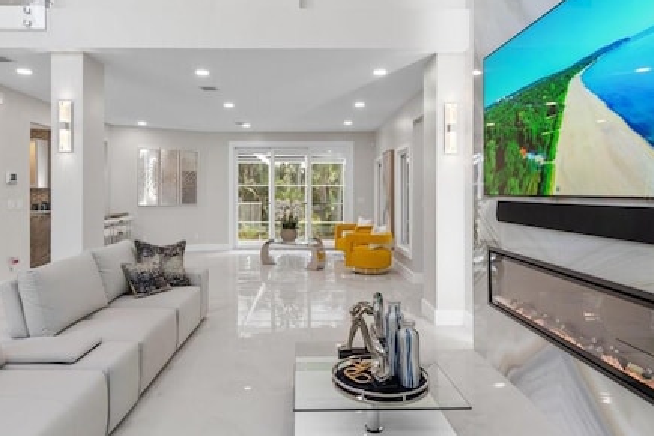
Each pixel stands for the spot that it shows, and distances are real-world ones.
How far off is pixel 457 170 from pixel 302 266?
4.18 meters

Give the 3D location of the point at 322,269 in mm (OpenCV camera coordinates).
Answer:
(-91, 852, 7832)

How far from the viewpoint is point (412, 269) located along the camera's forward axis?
6.94m

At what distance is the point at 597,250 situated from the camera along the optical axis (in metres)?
2.31

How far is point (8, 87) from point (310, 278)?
4804 mm

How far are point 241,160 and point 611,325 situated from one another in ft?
28.4

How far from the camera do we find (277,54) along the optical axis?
434 centimetres

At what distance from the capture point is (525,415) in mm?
2846

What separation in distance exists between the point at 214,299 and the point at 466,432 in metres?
3.67

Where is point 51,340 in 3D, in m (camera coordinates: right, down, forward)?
(-1.57, 0.69, 2.62)

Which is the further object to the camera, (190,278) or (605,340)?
(190,278)

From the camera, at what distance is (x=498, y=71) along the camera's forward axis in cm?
323

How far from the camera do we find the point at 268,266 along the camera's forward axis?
8070 mm

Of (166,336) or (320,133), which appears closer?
(166,336)

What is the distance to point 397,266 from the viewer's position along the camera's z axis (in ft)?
25.8

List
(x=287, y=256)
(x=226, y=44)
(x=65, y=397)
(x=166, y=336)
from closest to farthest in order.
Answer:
(x=65, y=397)
(x=166, y=336)
(x=226, y=44)
(x=287, y=256)

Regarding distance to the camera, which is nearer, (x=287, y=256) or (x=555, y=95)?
(x=555, y=95)

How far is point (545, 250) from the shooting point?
279cm

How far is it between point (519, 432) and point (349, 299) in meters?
3.24

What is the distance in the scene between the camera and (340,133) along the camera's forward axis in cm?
995

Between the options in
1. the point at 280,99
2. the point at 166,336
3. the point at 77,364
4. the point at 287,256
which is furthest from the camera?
the point at 287,256

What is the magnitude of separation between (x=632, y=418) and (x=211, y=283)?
17.6 ft

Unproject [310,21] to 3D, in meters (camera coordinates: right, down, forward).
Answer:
(-0.16, -1.80, 4.15)
